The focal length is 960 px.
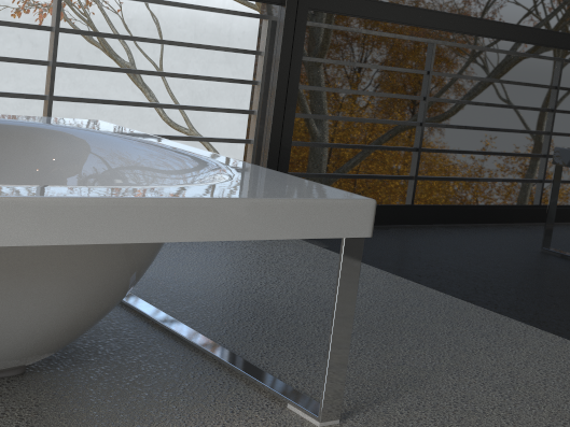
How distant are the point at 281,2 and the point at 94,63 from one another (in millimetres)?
1655

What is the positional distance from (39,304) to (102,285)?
0.15m

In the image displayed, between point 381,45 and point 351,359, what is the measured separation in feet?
5.14

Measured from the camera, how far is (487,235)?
3.32 m

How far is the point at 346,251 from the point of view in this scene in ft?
6.66

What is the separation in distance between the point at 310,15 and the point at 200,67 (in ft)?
6.49

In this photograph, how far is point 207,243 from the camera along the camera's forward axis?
3.82m

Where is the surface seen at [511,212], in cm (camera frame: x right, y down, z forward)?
(76, 0, 324)

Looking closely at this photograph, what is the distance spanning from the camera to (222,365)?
2.41m

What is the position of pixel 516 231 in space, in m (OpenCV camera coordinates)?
(0.77, 0.06, 3.22)

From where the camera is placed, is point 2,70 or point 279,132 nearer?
point 279,132

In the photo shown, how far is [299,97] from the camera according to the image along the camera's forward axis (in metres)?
4.15

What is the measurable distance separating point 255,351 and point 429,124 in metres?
1.35

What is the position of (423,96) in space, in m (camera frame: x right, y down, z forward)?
(0.52, -0.44, 3.55)

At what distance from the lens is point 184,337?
2.53 metres

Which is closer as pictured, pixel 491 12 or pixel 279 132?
pixel 491 12

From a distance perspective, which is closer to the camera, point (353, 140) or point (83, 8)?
point (353, 140)

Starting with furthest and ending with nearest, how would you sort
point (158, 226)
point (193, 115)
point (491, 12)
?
point (193, 115) → point (491, 12) → point (158, 226)

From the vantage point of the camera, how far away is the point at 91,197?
5.41 ft

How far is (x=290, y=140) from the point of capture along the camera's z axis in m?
4.20

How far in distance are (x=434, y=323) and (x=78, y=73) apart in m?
3.02

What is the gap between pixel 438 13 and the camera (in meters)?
3.49

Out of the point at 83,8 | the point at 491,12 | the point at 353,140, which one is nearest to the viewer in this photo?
the point at 491,12
